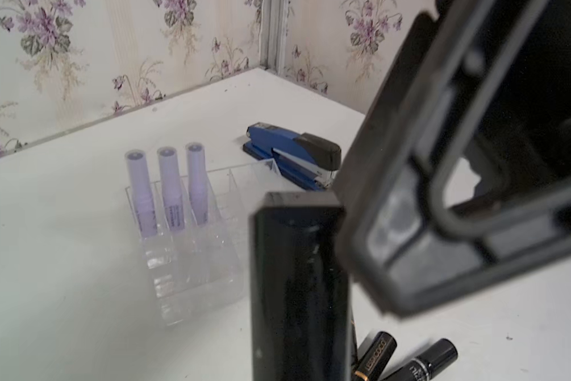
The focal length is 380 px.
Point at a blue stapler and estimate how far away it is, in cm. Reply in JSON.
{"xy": [308, 156], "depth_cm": 47.9}
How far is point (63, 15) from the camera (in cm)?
50.9
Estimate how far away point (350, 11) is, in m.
0.72
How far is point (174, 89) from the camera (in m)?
0.70
